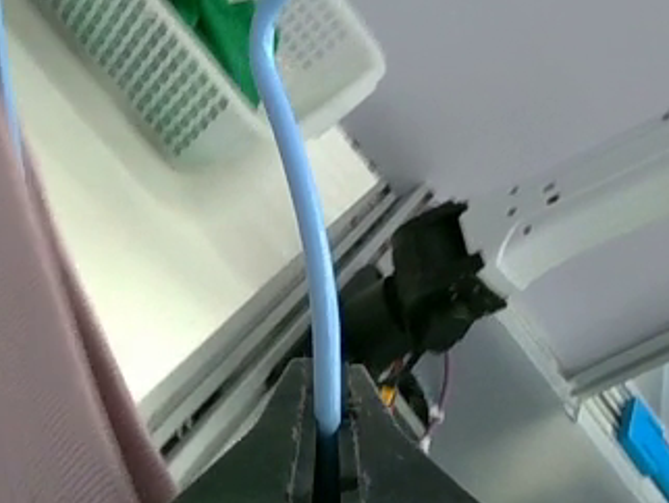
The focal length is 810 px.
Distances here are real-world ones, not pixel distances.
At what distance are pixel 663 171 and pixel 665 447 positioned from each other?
651 millimetres

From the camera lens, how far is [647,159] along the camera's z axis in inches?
20.16

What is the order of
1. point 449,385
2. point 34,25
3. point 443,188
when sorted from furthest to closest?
point 443,188 → point 449,385 → point 34,25

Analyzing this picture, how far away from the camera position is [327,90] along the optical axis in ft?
2.49

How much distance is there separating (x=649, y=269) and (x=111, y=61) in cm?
58.6

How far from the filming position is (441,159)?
0.92 metres

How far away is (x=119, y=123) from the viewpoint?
1.996 ft

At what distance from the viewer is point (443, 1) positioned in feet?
2.80

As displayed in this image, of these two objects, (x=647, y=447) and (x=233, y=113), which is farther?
(x=647, y=447)

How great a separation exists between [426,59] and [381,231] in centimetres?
21.1

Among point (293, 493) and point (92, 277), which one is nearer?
point (293, 493)

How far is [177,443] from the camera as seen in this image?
503 millimetres

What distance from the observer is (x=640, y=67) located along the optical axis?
0.81 metres

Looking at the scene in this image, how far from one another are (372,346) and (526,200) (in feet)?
0.53

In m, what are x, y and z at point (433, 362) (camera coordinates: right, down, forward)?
(0.092, 0.103, 0.751)

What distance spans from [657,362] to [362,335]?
1.430 feet

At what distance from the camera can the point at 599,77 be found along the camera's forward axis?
82.4 centimetres

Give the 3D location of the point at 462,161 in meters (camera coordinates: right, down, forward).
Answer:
(0.144, -0.102, 0.916)

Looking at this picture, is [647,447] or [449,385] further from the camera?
[647,447]

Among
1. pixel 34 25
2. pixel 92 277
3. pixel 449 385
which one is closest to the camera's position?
pixel 92 277

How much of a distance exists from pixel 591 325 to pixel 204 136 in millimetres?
529

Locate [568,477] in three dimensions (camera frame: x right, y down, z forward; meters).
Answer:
(0.243, 0.234, 0.832)

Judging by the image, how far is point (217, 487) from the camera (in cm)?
8.4
